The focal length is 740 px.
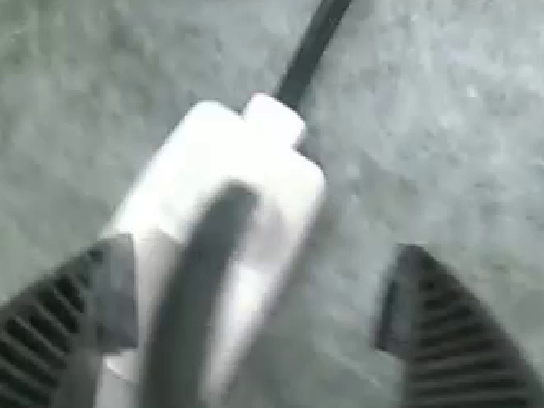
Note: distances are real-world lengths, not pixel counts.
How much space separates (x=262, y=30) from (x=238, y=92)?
1.4cm

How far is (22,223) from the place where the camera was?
5.81 inches

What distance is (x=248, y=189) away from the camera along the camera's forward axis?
0.475 ft

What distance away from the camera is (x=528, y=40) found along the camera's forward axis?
158 mm

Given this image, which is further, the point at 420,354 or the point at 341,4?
the point at 341,4

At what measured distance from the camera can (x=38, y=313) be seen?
0.335 ft

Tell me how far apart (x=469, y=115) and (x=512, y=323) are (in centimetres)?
4.2

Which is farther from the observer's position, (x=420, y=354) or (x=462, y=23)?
(x=462, y=23)

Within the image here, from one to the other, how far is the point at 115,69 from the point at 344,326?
0.07 meters

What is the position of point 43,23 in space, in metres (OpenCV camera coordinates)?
(-0.048, -0.038, 0.149)

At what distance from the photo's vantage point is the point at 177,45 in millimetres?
152

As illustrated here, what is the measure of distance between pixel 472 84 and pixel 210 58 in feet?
0.18

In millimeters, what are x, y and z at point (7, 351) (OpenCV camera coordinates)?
(-34, 19, 96)

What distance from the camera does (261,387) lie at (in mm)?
152

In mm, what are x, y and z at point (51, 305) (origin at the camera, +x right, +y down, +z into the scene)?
(-32, 15, 106)

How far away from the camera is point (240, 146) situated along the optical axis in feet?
0.47

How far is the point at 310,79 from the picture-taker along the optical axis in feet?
0.50

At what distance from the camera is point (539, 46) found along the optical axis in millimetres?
158

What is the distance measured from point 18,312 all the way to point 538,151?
107mm

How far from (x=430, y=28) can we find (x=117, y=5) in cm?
6.5

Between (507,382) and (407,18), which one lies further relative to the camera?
(407,18)
